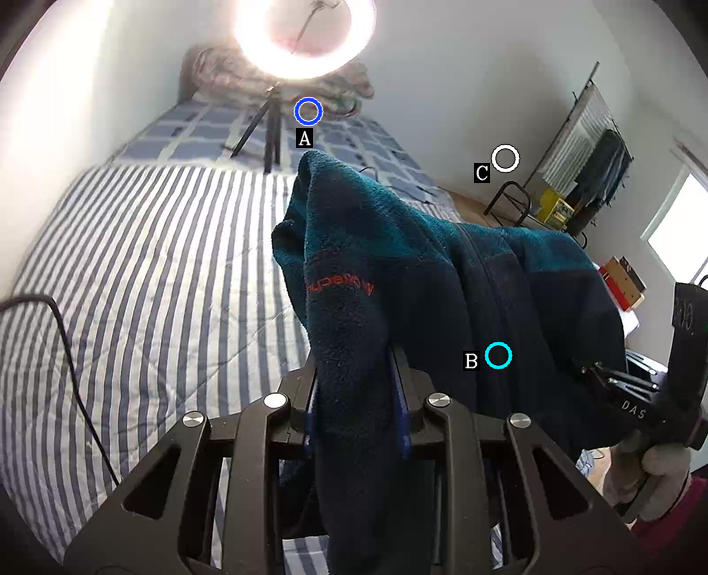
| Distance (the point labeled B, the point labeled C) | 2.232 meters |
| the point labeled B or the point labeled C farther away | The point labeled C |
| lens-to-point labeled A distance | 0.925 meters |
